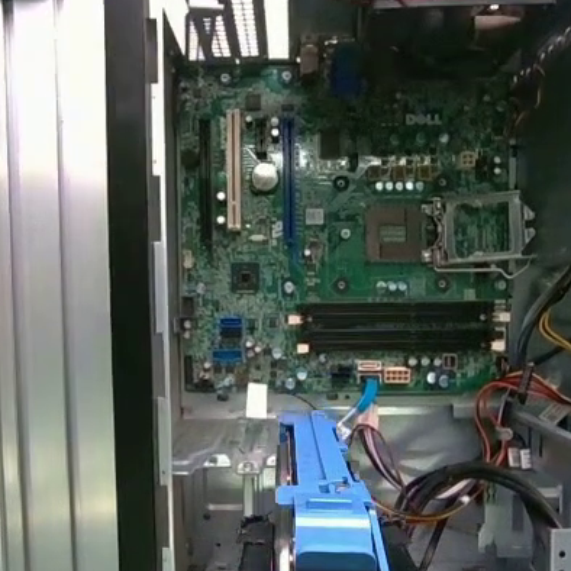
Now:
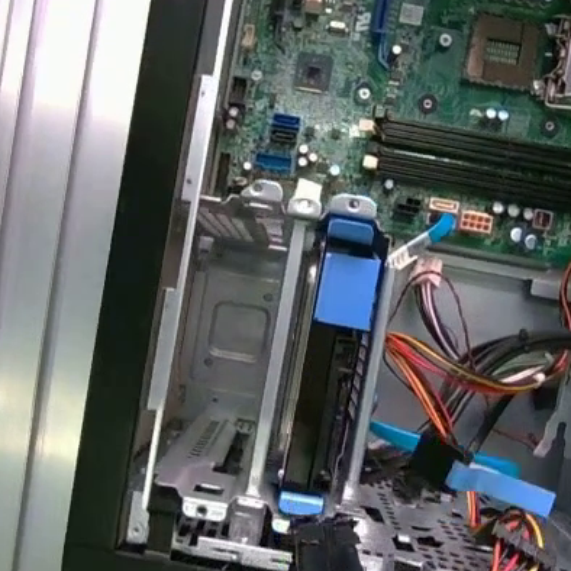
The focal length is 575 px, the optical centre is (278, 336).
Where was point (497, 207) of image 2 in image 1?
[412, 361]
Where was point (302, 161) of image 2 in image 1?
[250, 353]
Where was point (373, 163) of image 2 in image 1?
[305, 348]
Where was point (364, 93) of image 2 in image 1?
[289, 286]
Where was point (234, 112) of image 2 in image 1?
[187, 324]
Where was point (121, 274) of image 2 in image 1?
[128, 550]
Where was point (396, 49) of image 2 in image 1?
[307, 250]
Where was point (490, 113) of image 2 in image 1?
[392, 286]
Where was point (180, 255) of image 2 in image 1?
[167, 521]
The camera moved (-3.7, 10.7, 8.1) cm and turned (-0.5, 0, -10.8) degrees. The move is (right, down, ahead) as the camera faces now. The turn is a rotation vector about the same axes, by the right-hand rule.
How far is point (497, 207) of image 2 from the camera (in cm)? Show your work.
Match in image 1: (412, 361)
Lens distortion: small
With the camera's turn undone = (412, 361) rotated by (0.5, 0, 10.8) degrees = (405, 381)
Parallax in y = 381 - 207 = 174 px
Pixels from centre = 381 - 336 = 45 px
Depth = (focal length * move down - pixels from centre * move ahead) / parallax = (575 * 10.7 - 45 * 8.1) / 174 = (6152.5 - 364.5) / 174 = 5788 / 174 = 33.3 cm
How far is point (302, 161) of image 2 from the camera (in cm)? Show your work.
Match in image 1: (250, 353)
Lens distortion: small
With the camera's turn undone = (250, 353) rotated by (0.5, 0, 10.8) degrees = (248, 342)
Parallax in y = 342 - 161 = 181 px
Pixels from centre = 342 - 336 = 6 px
Depth = (focal length * move down - pixels from centre * move ahead) / parallax = (575 * 10.7 - 6 * 8.1) / 181 = (6152.5 - 48.6) / 181 = 6103.9 / 181 = 33.7 cm
